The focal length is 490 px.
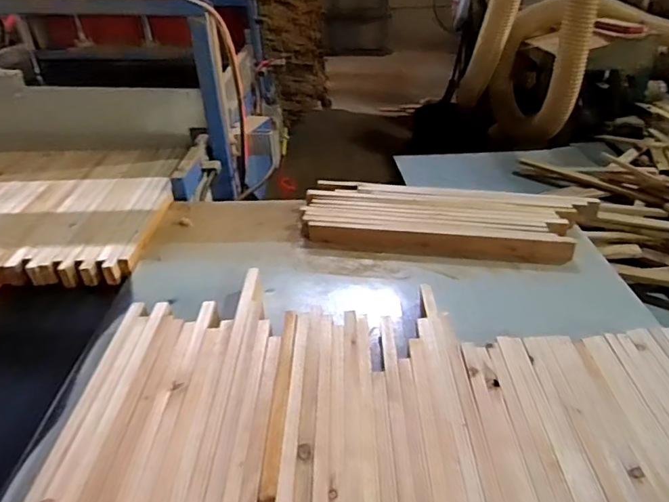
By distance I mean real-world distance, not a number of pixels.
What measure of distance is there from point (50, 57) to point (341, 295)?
204.4 cm

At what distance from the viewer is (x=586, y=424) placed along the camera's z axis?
53.6 cm

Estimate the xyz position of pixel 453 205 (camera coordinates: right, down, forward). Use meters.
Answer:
(0.246, -0.092, 0.973)

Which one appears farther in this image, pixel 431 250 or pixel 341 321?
pixel 431 250

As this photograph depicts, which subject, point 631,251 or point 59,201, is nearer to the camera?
point 59,201

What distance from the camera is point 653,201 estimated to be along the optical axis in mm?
1525

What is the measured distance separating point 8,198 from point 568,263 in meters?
1.127

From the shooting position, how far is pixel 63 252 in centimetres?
91.1

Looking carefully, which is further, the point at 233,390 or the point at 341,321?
the point at 341,321

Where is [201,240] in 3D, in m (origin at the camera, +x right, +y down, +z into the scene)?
(-0.241, -0.022, 0.965)

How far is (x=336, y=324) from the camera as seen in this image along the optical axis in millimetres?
704

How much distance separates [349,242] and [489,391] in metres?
0.445

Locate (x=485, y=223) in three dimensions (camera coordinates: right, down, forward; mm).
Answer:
(299, -54, 932)

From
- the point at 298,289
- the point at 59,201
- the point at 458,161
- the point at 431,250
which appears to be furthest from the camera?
the point at 458,161

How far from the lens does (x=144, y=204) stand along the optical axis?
1.044 meters

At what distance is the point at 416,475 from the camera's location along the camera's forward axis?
0.502m

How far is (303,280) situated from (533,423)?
0.441m

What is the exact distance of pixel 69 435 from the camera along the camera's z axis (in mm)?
579

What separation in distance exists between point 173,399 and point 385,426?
248mm

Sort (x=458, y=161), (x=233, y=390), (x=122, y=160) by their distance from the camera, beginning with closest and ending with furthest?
(x=233, y=390) → (x=122, y=160) → (x=458, y=161)

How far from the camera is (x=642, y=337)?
64.2 cm

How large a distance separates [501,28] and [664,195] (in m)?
1.027

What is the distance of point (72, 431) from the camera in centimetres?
58.3
